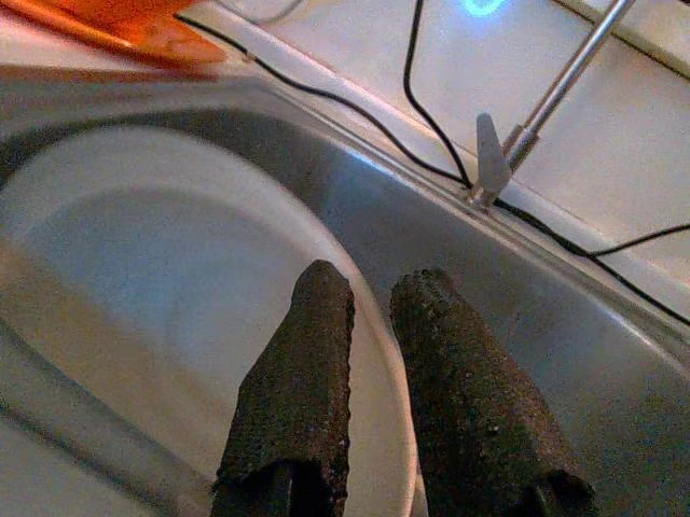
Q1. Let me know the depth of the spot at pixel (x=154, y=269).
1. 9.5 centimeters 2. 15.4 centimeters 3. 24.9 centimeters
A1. 2. 15.4 centimeters

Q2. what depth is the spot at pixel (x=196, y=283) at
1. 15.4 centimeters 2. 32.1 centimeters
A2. 1. 15.4 centimeters

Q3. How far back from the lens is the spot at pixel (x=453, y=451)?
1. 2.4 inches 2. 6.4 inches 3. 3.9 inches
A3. 1. 2.4 inches

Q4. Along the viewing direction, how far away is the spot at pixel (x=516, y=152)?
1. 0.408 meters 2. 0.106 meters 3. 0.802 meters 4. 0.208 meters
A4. 1. 0.408 meters

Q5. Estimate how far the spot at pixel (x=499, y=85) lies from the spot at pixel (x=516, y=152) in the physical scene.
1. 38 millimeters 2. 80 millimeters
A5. 2. 80 millimeters

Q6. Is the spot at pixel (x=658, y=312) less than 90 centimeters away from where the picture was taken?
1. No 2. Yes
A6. 2. Yes

